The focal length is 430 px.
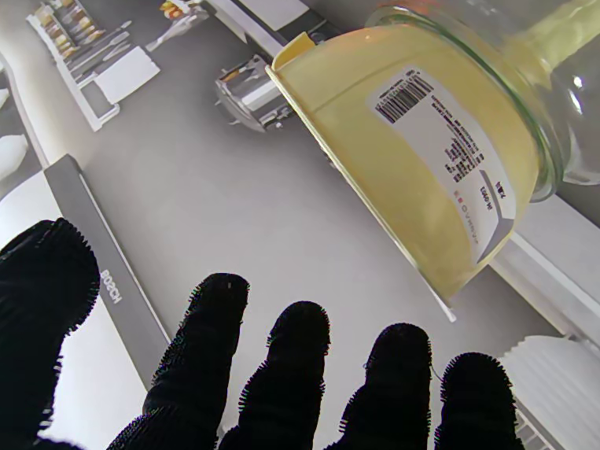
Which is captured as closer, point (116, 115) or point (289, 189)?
point (289, 189)

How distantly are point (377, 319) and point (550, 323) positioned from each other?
0.516 feet

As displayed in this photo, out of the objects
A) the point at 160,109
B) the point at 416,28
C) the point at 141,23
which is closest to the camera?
the point at 416,28

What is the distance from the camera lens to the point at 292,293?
485mm

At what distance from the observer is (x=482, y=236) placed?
14.2cm

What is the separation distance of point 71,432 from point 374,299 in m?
0.366

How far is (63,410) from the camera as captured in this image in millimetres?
457

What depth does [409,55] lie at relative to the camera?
139 millimetres

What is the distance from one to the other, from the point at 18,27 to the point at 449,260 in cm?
93.5

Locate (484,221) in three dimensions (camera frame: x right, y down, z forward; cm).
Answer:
(5.5, -0.1, 14.0)

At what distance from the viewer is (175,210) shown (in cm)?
54.3

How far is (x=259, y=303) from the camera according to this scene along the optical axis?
0.485 metres

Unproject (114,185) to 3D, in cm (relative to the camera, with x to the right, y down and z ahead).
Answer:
(-25.9, -5.5, 57.2)

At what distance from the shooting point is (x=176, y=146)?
1.912ft

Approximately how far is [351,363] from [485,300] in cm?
14.7

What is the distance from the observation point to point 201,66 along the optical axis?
0.638 meters

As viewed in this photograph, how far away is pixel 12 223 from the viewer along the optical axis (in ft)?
1.872

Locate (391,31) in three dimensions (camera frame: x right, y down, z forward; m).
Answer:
(0.029, -0.063, 0.146)

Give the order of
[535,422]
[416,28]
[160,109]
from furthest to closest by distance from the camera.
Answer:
1. [160,109]
2. [535,422]
3. [416,28]

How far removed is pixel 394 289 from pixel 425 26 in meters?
0.359

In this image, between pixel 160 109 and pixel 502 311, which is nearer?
pixel 502 311

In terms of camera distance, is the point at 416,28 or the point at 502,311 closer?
the point at 416,28

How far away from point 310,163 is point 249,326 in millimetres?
213
